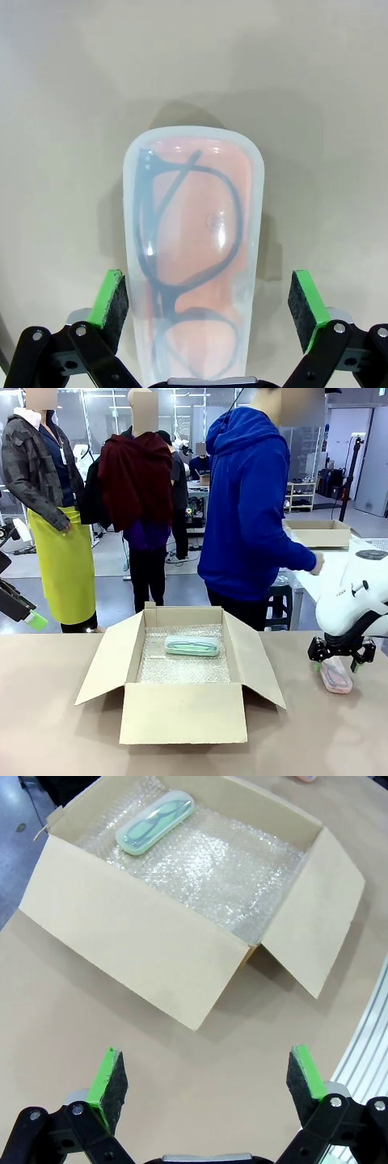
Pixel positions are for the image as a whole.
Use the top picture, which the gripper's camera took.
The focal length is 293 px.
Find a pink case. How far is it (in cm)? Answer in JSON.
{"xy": [190, 259], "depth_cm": 13.8}
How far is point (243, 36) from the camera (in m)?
0.131
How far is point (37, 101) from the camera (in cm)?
12.9
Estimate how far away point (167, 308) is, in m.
0.141
